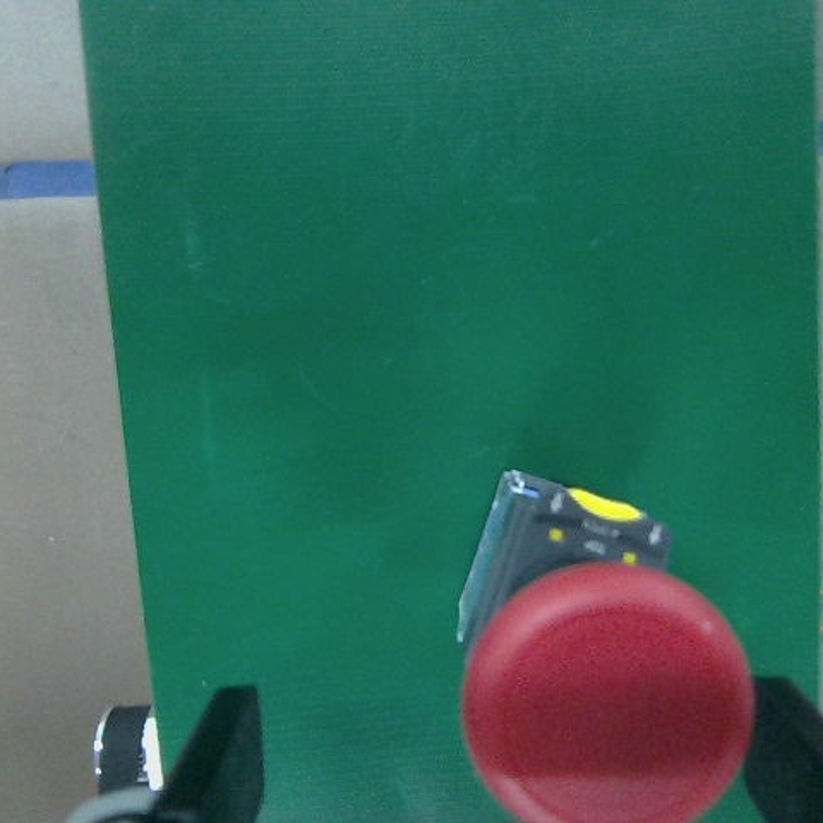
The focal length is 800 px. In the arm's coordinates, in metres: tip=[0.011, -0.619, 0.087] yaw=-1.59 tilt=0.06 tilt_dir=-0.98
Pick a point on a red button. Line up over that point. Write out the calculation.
Red button: at (607, 696)
Spot straight below the gripper: (497, 698)
Error right in the image ≈ 0.016 m
Error up in the image ≈ 0.012 m
Image right, in the arm's axes = (cos(yaw), sin(yaw)) = (cos(-1.59), sin(-1.59)) = (-0.019, -1.000)
Image up, in the arm's axes = (-sin(yaw), cos(yaw)) = (1.000, -0.019)
Move = error right · image right + error up · image up = 0.016 · (-0.019, -1.000) + 0.012 · (1.000, -0.019) = (0.012, -0.016) m
New position = tip + move = (0.011, -0.619) + (0.012, -0.016) = (0.023, -0.635) m
Length of the move = √(0.012² + (-0.016)²) = 0.02000 m
Lined up before the move (within 0.02 m)? 0.02000 ≥ 0.02, so no
